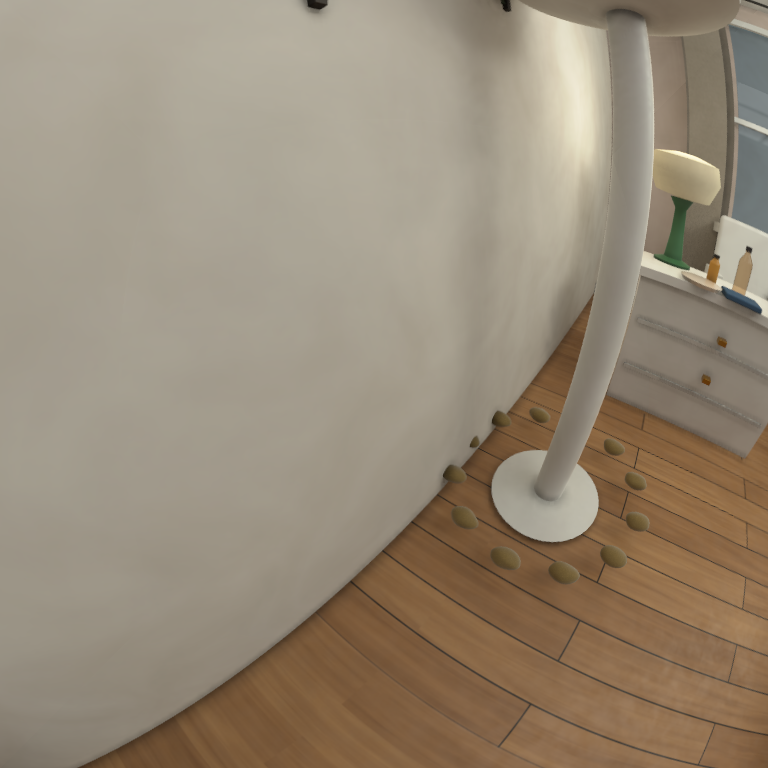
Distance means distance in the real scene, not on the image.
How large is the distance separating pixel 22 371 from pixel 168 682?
2.222 ft

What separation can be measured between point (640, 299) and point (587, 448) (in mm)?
651

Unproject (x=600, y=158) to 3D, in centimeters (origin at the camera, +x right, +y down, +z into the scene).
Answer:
(138.0, -143.7, 149.5)

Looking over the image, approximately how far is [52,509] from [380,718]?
0.757 metres

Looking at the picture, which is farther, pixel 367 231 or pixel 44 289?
pixel 367 231

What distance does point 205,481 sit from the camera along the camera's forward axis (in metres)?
0.374

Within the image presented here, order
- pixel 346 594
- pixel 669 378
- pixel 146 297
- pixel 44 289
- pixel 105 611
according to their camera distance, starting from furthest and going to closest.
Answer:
pixel 669 378 → pixel 346 594 → pixel 105 611 → pixel 146 297 → pixel 44 289

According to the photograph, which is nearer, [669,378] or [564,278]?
[669,378]

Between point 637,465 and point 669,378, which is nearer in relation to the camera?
point 637,465

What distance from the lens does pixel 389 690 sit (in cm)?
55.0

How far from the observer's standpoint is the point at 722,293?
807mm

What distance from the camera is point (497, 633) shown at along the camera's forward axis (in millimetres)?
644

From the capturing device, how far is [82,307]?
0.206 meters

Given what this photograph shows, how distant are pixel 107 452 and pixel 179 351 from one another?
0.135 metres

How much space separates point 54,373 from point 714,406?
6.239ft

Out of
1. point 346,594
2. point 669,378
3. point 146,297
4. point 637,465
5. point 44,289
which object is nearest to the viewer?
point 44,289

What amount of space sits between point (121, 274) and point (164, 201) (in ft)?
0.251

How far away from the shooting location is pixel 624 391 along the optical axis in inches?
50.73

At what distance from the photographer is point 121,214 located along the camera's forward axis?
0.204 metres

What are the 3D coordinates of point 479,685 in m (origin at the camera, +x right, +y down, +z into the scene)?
(0.221, 0.699, 0.538)

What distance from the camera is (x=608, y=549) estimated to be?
69.2 centimetres

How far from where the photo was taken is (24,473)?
186 mm

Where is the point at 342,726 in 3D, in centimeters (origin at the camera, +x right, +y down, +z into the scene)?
(-9.3, 76.8, 47.2)
